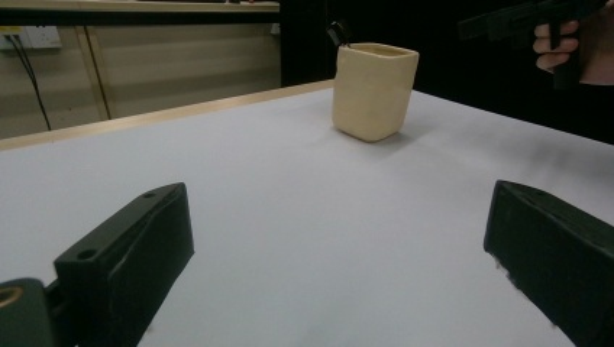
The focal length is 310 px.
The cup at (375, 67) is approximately 4 inches in width.
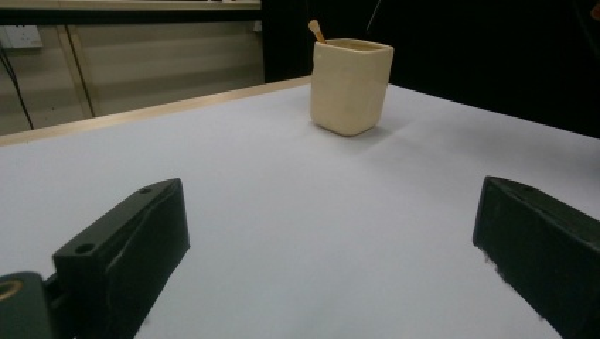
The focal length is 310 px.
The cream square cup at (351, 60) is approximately 4 inches in width.
